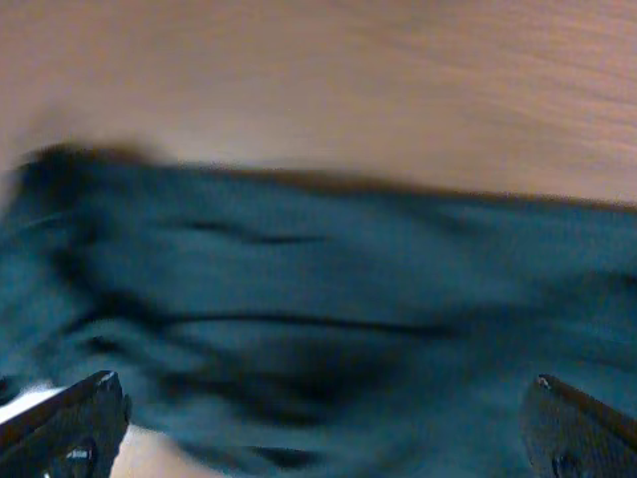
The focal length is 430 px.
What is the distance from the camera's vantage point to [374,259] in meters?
0.225

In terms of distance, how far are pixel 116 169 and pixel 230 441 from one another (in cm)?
19.4

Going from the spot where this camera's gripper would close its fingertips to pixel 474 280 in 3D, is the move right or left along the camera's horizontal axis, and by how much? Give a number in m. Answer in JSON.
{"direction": "right", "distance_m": 0.074}

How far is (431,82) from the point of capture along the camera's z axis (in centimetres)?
20.1

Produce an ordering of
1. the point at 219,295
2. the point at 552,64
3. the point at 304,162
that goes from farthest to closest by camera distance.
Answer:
the point at 219,295, the point at 304,162, the point at 552,64

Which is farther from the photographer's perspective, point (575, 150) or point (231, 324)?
point (231, 324)

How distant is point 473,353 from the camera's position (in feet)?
0.704

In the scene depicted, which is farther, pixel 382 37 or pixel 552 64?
pixel 382 37

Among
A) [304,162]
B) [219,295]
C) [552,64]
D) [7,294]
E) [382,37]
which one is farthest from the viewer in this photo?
[7,294]

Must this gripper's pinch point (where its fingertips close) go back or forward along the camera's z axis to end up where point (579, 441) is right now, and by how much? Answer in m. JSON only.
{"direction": "back", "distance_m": 0.020}

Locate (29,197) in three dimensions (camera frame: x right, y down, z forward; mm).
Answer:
(-195, -28, 291)

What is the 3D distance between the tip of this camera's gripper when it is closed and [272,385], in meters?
0.184

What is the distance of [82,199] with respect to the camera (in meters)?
0.289

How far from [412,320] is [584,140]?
0.378ft

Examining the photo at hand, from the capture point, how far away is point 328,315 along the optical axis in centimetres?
24.4

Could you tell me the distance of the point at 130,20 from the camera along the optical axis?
255 millimetres

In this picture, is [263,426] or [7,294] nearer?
[263,426]

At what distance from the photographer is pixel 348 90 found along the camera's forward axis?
0.710 feet

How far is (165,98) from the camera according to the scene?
256 millimetres

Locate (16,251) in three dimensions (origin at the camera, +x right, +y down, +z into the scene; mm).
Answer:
(-210, 9, 300)

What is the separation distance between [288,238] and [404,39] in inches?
4.63

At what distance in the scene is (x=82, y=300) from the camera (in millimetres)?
304

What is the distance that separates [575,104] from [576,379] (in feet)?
0.408

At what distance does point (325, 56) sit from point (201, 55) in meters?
0.075

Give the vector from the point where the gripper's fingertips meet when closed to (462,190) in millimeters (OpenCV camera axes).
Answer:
(68, -58, 110)

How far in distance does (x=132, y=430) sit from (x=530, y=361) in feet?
0.921

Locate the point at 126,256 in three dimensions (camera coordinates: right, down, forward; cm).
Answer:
(-12.9, 1.2, 28.9)
